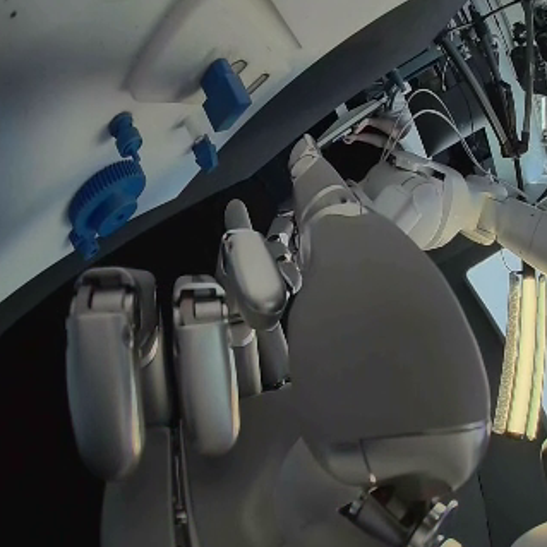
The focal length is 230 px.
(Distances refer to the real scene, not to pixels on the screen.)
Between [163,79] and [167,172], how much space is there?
0.135m

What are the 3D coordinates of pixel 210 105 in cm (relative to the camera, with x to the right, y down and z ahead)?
(-3.4, -6.9, 10.6)

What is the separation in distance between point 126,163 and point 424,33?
1.506 ft

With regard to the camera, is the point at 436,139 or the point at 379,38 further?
the point at 436,139

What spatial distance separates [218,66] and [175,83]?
0.075ft

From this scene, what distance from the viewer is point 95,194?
0.121 metres

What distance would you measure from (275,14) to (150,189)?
0.178 m

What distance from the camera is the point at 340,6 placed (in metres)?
0.104

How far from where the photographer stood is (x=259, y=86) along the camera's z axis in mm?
157

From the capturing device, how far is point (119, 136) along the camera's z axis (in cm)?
9.7

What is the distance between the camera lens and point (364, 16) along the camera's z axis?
130 millimetres

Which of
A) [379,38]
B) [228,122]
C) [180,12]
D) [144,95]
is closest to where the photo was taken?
[180,12]

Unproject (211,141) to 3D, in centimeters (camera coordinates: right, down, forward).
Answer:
(-6.5, -10.6, 21.7)

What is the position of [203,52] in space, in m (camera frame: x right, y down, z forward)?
(-0.035, -0.081, 0.086)

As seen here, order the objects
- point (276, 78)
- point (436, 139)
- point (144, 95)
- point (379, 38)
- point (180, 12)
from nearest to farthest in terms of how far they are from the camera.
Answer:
point (180, 12)
point (144, 95)
point (276, 78)
point (379, 38)
point (436, 139)

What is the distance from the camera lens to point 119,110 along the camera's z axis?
9.0 centimetres

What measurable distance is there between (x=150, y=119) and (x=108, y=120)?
3.0cm

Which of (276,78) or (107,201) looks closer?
(107,201)

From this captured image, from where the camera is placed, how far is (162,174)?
203 mm

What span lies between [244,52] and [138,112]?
0.212ft

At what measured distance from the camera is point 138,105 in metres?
0.098

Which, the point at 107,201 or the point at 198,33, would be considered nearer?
the point at 198,33

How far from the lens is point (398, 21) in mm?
178
